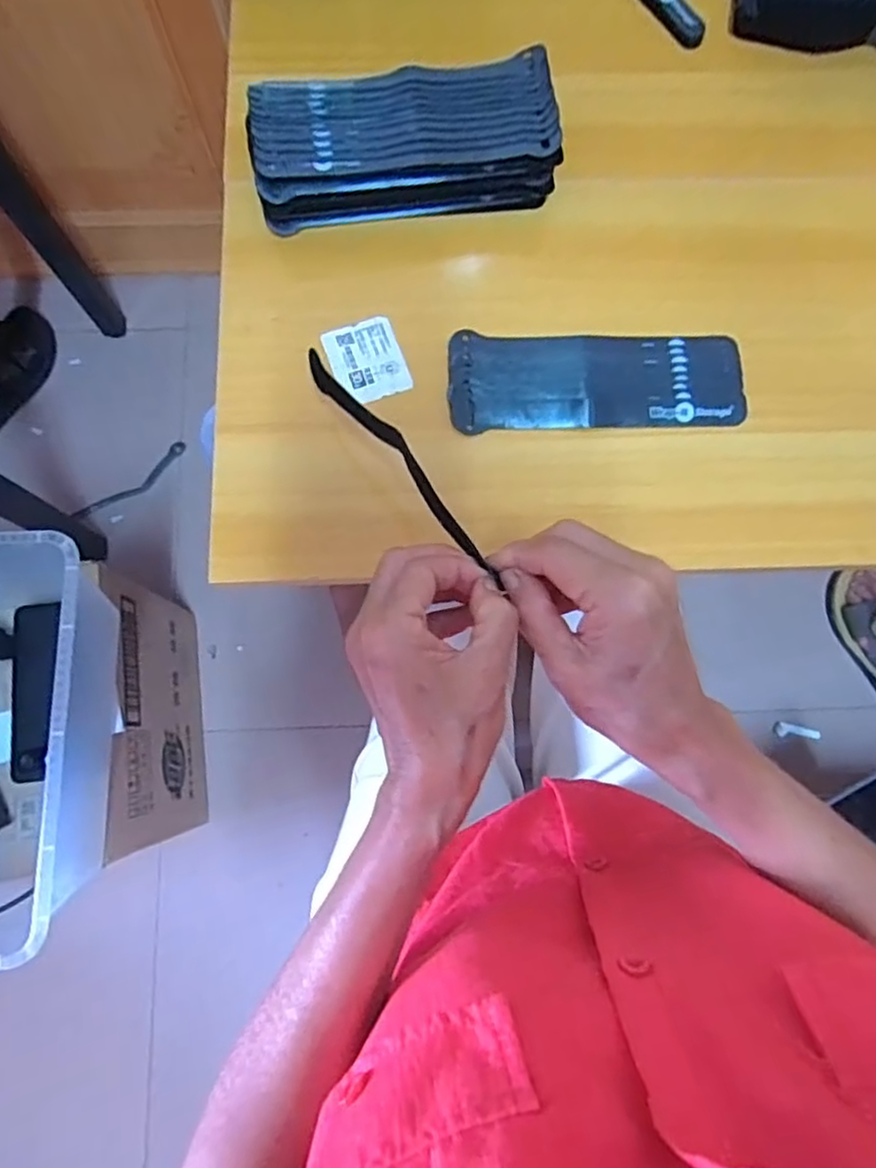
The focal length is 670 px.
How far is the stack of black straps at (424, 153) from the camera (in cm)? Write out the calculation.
Opposite edges: (251, 165), (559, 123)
True size ≈ 21.5 cm
Size in the image = sqrt((559 - 251)^2 + (165 - 123)^2) = 311 px
Distance from the camera = focal length * true size / size in the image = 670 * 21.5 / 311 = 46.3 cm
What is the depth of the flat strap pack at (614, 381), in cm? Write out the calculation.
Opposite edges: (447, 381), (743, 381)
True size ≈ 20.3 cm
Size in the image = 743 - 447 = 296 px
Distance from the camera = focal length * true size / size in the image = 670 * 20.3 / 296 = 45.9 cm
